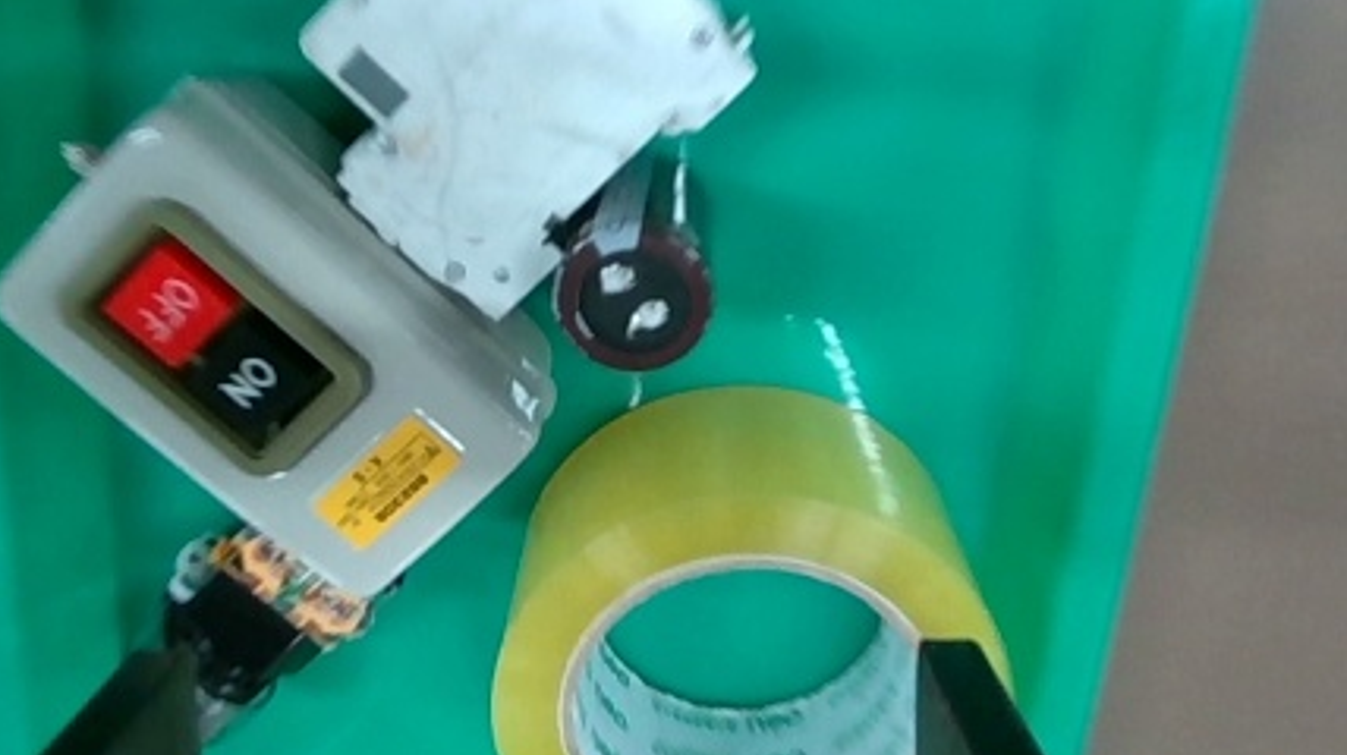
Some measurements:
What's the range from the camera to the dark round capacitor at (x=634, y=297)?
Roughly 0.228 m.

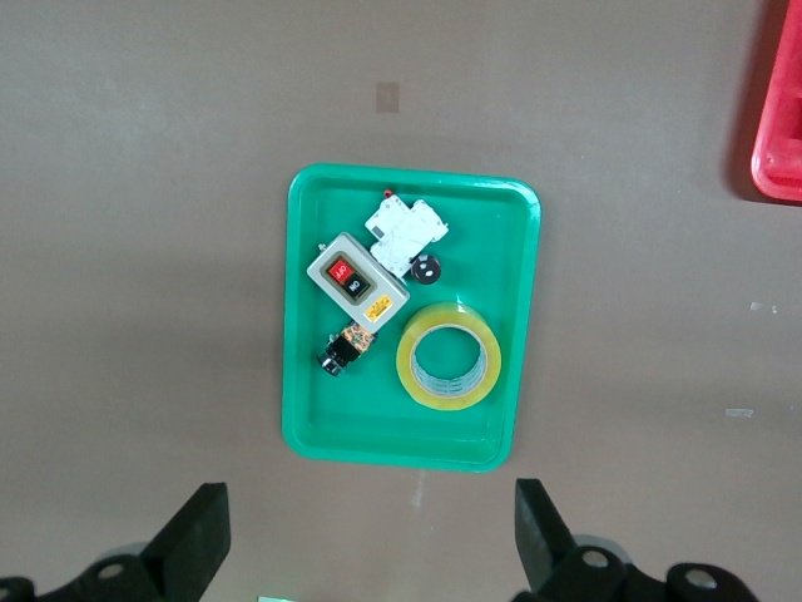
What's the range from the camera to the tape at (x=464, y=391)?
Roughly 0.527 m.

